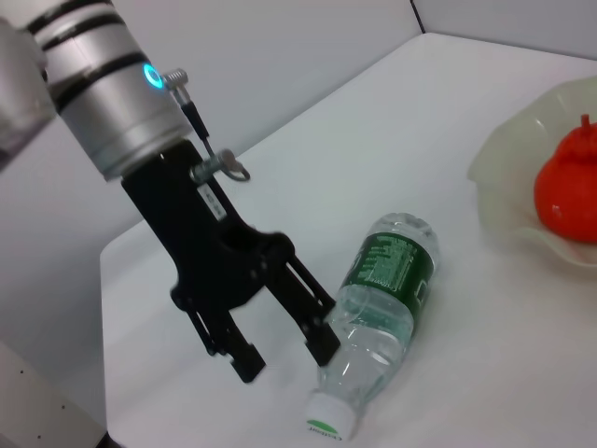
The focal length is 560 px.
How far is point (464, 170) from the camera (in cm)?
55.1
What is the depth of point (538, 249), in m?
0.428
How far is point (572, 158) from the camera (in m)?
0.389
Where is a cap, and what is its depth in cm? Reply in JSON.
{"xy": [330, 415], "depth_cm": 35.2}
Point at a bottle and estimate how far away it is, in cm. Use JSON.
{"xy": [382, 293], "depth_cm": 39.2}
